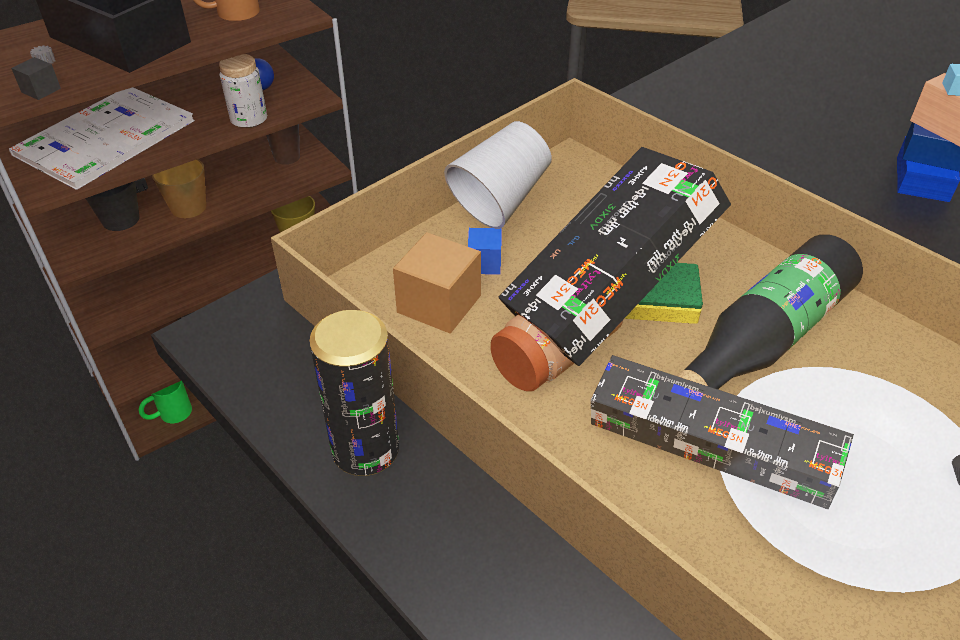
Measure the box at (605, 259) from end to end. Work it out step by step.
Actual size ≈ 18.1 cm
Edges: (539, 330), (695, 166)
Size in pixels = sqrt((695 - 539)^2 + (330 - 166)^2) = 226 px
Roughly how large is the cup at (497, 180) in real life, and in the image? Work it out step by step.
Actual size ≈ 10.2 cm
Edges: (462, 204), (548, 147)
Size in pixels = sqrt((548 - 462)^2 + (204 - 147)^2) = 103 px
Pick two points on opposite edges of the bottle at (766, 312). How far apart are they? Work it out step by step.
Actual size ≈ 5.8 cm
Edges: (747, 291), (794, 344)
Size in pixels = sqrt((794 - 747)^2 + (344 - 291)^2) = 71 px
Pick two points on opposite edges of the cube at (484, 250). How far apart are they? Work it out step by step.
Actual size ≈ 4.3 cm
Edges: (484, 273), (485, 228)
Size in pixels = sqrt((485 - 484)^2 + (273 - 228)^2) = 45 px
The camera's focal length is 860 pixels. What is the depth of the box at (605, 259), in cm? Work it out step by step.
Depth = focal length * actual size / size in pixels = 860 * 18.1 / 226 = 68.9 cm
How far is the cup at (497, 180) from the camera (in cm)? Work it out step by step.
Depth = focal length * actual size / size in pixels = 860 * 10.2 / 103 = 85.2 cm
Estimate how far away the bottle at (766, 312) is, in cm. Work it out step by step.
Depth = focal length * actual size / size in pixels = 860 * 5.8 / 71 = 70.3 cm
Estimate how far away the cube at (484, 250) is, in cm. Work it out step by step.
Depth = focal length * actual size / size in pixels = 860 * 4.3 / 45 = 82.2 cm
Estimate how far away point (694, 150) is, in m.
0.870
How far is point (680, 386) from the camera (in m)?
0.640
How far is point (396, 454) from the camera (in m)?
0.670
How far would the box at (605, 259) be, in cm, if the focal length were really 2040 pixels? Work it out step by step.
Depth = focal length * actual size / size in pixels = 2040 * 18.1 / 226 = 163.4 cm
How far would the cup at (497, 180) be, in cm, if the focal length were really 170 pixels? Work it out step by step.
Depth = focal length * actual size / size in pixels = 170 * 10.2 / 103 = 16.8 cm
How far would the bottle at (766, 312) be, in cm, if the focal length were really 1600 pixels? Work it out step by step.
Depth = focal length * actual size / size in pixels = 1600 * 5.8 / 71 = 130.7 cm
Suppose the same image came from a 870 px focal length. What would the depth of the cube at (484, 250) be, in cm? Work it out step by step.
Depth = focal length * actual size / size in pixels = 870 * 4.3 / 45 = 83.1 cm
